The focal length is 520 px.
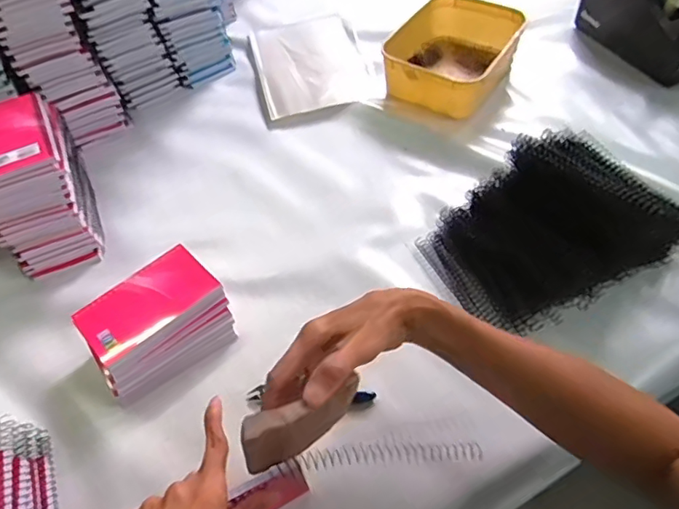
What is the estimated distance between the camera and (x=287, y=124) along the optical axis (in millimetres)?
761

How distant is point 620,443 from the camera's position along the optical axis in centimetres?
37.0

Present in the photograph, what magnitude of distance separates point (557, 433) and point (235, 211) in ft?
1.47

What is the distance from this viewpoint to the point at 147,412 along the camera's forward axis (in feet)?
1.66

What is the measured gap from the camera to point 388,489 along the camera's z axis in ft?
1.51

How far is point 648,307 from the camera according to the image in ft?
1.77

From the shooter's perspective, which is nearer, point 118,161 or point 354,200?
point 354,200

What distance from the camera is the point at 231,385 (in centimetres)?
52.4

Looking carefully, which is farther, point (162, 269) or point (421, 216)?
point (421, 216)

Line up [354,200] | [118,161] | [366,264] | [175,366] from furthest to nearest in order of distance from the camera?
[118,161] > [354,200] > [366,264] > [175,366]

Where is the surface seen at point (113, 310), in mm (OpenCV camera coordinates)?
(-226, 56, 513)

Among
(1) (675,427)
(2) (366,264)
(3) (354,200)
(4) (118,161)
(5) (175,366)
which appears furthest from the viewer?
(4) (118,161)

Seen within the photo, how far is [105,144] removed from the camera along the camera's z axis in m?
0.76

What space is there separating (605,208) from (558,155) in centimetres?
7.5

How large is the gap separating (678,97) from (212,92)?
68.7 centimetres

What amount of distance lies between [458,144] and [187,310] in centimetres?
43.3

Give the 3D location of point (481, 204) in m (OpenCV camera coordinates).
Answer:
(0.157, -0.055, 0.587)

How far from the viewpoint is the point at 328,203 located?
0.67 metres

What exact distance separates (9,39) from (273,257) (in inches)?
16.97

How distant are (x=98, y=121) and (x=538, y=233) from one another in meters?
0.62

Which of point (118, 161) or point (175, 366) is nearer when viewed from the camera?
point (175, 366)

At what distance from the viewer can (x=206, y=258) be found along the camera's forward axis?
62.4 centimetres

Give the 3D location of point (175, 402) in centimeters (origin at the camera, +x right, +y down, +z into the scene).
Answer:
(-16.3, 14.8, 51.2)
